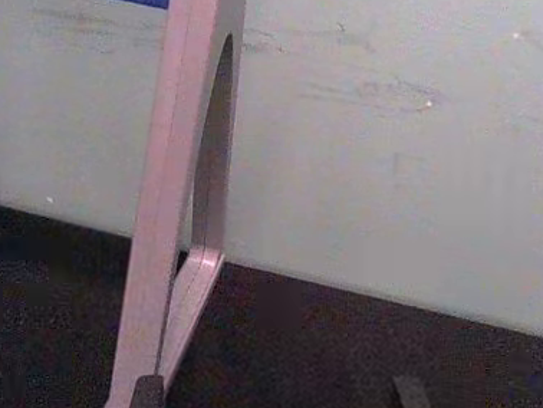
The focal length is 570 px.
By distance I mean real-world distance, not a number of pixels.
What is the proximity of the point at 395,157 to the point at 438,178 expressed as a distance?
3.4 cm

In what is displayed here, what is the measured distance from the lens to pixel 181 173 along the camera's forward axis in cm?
25.1

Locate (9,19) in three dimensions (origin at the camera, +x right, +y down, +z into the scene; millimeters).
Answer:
(-183, -129, 390)

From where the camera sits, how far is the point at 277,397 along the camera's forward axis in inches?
13.09

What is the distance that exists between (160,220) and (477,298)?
0.910 feet

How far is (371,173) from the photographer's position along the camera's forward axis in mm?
399

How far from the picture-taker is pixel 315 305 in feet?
1.348

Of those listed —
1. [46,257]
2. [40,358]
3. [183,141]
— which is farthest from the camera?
[46,257]

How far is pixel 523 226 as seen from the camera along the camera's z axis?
0.401 meters

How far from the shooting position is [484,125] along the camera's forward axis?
0.374 meters

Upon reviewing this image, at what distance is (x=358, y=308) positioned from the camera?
16.42 inches

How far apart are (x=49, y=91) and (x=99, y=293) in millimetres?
154

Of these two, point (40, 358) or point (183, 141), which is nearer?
point (183, 141)

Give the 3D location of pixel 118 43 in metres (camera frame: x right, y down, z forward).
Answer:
(-0.105, -0.110, 0.387)

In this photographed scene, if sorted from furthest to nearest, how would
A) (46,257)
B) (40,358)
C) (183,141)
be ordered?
(46,257) > (40,358) > (183,141)

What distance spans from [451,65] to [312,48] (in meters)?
0.088

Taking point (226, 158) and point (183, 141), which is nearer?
point (183, 141)

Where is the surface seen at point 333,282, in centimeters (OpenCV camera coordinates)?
(4.8, 6.1, 44.2)

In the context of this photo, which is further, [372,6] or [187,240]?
[187,240]

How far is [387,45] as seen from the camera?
0.360m

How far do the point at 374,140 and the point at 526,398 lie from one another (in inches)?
7.74

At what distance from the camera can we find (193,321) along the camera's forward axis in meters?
0.349

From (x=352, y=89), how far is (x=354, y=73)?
10mm
